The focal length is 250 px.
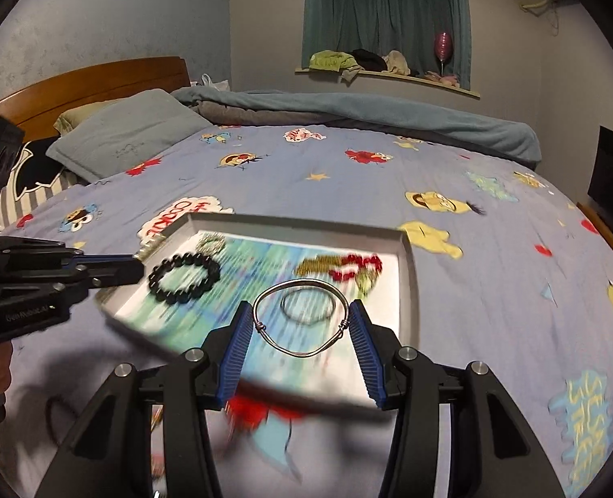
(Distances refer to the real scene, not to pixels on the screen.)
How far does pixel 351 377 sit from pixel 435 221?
0.919 ft

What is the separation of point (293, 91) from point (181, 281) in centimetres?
219.9

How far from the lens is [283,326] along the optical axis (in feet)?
0.685

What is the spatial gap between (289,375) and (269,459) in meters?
0.069

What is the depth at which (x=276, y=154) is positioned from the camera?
0.634 metres

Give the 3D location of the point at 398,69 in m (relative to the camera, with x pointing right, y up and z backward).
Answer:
(0.817, 1.547, -1.636)

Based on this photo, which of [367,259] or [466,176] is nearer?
[367,259]

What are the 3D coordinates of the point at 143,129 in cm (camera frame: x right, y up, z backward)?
(-63.3, 46.8, -73.8)

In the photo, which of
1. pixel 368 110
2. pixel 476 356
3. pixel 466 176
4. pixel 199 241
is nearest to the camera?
pixel 476 356

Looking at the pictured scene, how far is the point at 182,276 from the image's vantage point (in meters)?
0.263

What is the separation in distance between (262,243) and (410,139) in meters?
0.831

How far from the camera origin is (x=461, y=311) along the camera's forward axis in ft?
0.678

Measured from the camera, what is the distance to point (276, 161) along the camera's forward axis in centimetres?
58.4

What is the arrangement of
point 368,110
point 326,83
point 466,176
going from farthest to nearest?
point 326,83
point 368,110
point 466,176

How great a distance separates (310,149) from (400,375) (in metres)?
0.681

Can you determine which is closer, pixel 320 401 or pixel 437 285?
pixel 320 401

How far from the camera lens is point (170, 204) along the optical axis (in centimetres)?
41.4

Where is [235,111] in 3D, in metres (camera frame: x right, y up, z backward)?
(-0.331, 0.645, -1.009)

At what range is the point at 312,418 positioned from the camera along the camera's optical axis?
0.461 feet

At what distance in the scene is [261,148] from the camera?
27.26 inches

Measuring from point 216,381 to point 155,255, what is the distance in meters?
0.270

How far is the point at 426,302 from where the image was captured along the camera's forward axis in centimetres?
22.1

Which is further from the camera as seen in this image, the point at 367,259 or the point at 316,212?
the point at 316,212
